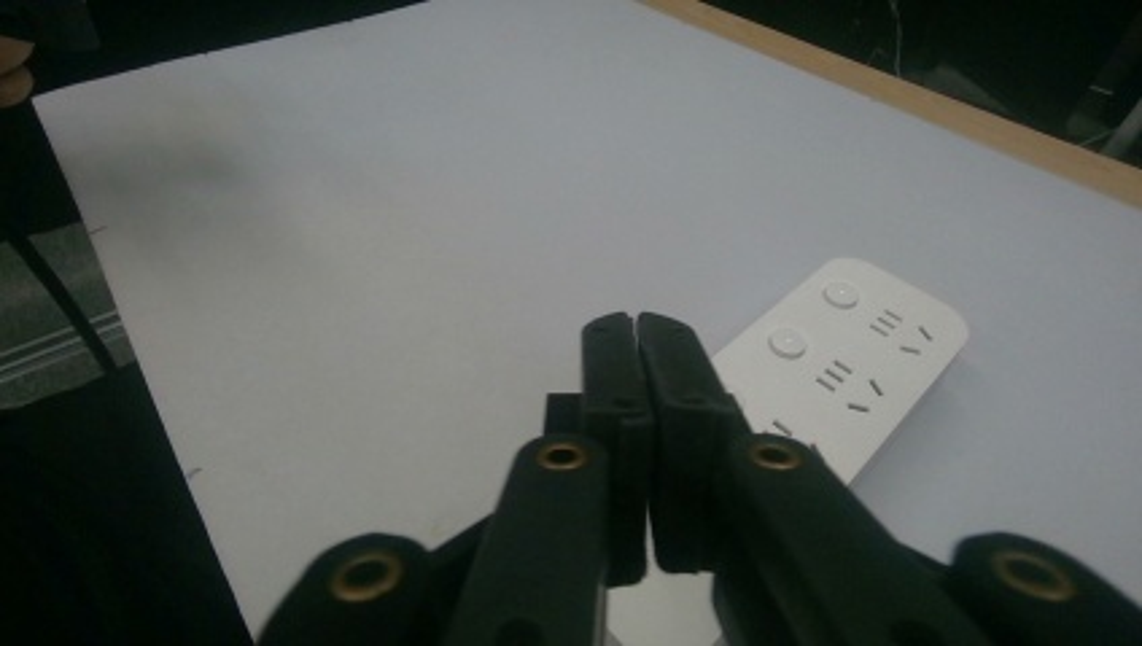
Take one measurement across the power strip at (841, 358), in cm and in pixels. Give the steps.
Physical size ~ 6.5 cm
Edges: (775, 304), (906, 412)
Size in pixels = sqrt((906 - 775)**2 + (412 - 304)**2) = 170 px
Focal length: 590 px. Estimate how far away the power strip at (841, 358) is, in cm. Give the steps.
Depth = focal length * physical size / size in pixels = 590 * 6.5 / 170 = 22.6 cm
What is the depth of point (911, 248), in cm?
32.8
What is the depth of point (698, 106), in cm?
43.8
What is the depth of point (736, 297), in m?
0.300
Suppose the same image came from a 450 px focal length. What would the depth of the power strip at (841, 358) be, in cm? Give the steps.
Depth = focal length * physical size / size in pixels = 450 * 6.5 / 170 = 17.2 cm
